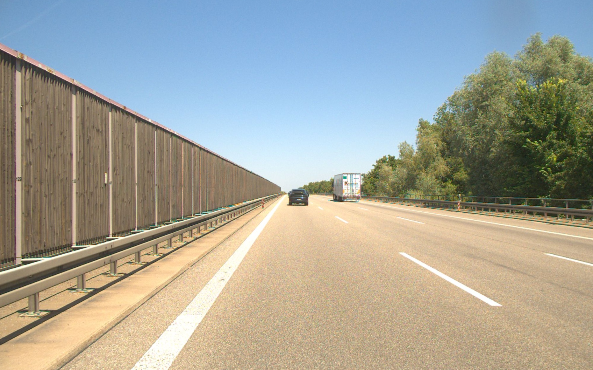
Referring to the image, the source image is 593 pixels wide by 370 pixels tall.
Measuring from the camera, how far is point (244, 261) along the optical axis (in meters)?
11.1

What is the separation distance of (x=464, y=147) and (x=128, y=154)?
124 feet

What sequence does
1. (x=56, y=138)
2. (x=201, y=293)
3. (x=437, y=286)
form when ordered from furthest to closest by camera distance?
(x=56, y=138) → (x=437, y=286) → (x=201, y=293)

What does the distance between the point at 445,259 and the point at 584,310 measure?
17.1 ft

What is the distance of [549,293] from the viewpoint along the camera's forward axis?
7912 mm

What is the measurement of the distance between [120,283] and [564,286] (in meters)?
7.42

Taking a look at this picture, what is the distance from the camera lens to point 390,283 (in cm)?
863

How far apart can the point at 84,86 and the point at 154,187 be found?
5.55 meters

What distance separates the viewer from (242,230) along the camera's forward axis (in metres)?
19.8

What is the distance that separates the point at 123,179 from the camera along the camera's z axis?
12.6 meters

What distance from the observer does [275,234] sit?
18362mm

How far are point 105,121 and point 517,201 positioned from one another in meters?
33.4

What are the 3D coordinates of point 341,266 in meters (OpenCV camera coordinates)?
(0.92, 1.59, 10.42)

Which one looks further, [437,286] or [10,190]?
[437,286]

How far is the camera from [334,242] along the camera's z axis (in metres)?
15.6

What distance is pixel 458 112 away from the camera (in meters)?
49.2

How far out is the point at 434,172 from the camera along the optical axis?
2769 inches

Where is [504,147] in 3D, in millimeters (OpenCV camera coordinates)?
(16349, -2779, 40126)

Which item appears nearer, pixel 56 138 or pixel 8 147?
pixel 8 147

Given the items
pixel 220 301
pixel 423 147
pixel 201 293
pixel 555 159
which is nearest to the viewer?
pixel 220 301

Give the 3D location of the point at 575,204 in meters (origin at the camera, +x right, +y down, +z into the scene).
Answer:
(16.29, 1.07, 29.83)

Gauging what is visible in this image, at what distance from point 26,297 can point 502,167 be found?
42.6 meters

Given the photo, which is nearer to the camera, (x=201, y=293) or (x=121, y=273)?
(x=201, y=293)
